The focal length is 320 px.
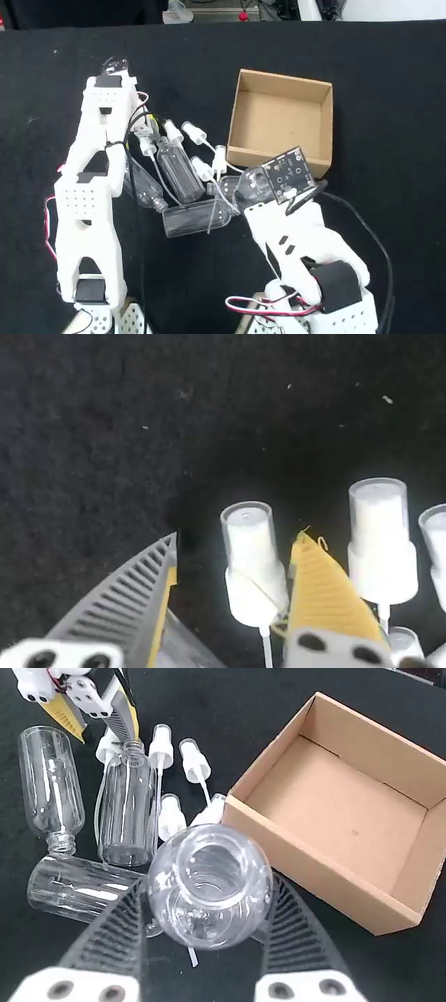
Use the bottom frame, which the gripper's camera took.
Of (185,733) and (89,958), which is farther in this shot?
(185,733)

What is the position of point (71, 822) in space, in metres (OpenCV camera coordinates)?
(-0.114, -0.010, 0.240)

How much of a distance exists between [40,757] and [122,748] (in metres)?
0.064

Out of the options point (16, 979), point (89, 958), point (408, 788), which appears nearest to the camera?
point (89, 958)

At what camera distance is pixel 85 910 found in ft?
0.708

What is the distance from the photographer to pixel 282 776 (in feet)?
0.997

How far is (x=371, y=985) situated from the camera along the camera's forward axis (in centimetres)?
23.9

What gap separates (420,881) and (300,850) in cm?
9.8

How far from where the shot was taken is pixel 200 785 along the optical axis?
11.39 inches

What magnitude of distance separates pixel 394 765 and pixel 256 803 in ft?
0.424

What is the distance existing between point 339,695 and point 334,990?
348 mm

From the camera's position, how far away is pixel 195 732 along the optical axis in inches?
12.17

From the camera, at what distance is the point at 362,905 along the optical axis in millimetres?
232

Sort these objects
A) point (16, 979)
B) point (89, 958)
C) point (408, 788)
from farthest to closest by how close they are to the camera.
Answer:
point (408, 788), point (16, 979), point (89, 958)

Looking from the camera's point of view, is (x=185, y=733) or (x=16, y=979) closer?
(x=16, y=979)

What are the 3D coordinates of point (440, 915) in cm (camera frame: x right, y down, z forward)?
(17.8, 6.6, 26.5)

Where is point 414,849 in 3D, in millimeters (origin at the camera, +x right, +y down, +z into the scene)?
(167, 13, 283)

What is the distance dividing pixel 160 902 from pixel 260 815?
0.413 ft

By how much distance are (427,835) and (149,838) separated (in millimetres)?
235

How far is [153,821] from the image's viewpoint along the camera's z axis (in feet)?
0.836

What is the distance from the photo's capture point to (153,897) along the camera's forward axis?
11.5 centimetres

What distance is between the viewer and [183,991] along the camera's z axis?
22.6 cm

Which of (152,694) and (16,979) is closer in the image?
(16,979)
